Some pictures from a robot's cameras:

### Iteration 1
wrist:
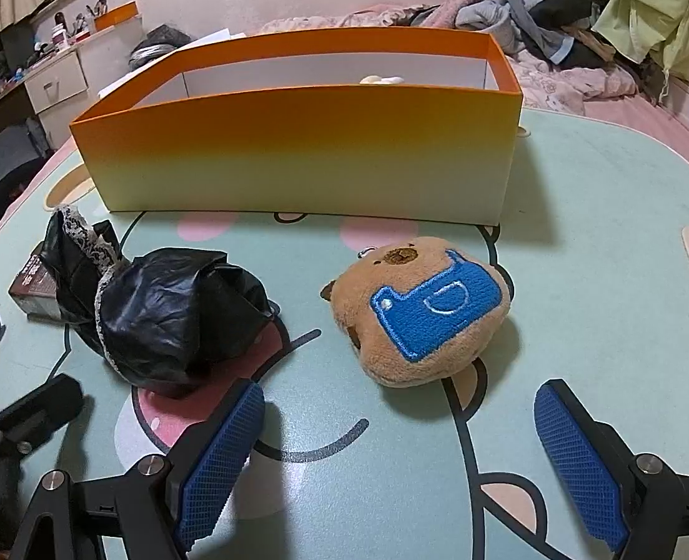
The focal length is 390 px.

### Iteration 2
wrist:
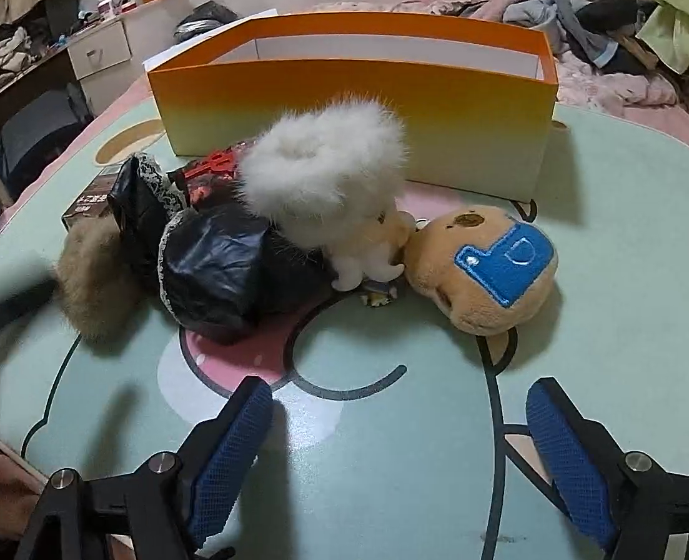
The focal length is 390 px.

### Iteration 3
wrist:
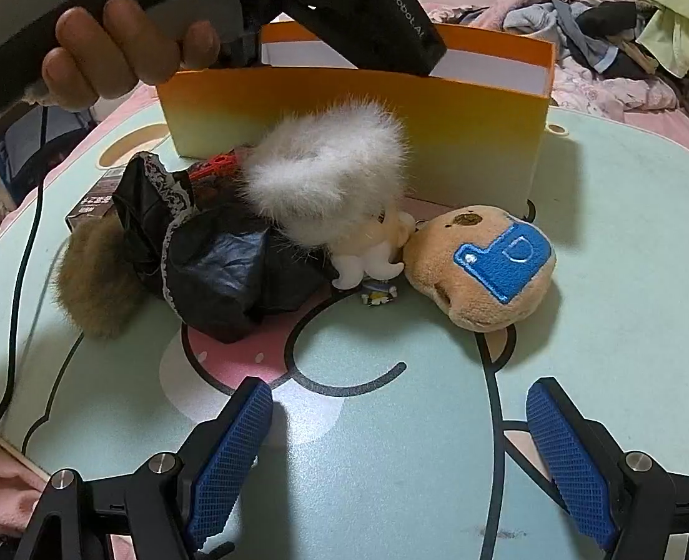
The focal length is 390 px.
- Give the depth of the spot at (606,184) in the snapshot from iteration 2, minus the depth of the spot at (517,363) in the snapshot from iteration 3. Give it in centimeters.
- 6 centimetres.
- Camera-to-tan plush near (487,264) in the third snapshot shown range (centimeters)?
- 12 centimetres.
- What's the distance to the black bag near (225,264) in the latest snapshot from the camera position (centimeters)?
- 12 centimetres.
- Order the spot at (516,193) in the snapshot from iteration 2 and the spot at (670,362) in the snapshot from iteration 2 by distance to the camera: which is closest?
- The spot at (670,362) in the snapshot from iteration 2.
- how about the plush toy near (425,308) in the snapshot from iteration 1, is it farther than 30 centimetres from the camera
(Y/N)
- N.
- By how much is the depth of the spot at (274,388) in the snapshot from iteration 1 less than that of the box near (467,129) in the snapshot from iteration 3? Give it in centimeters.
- 3 centimetres.
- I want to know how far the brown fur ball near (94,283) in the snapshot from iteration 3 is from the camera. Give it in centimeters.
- 13 centimetres.
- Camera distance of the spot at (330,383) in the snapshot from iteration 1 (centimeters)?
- 13 centimetres.
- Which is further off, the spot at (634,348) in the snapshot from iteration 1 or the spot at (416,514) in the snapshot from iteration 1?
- The spot at (634,348) in the snapshot from iteration 1.
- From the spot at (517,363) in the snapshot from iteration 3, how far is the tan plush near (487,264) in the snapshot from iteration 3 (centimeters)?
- 4 centimetres.
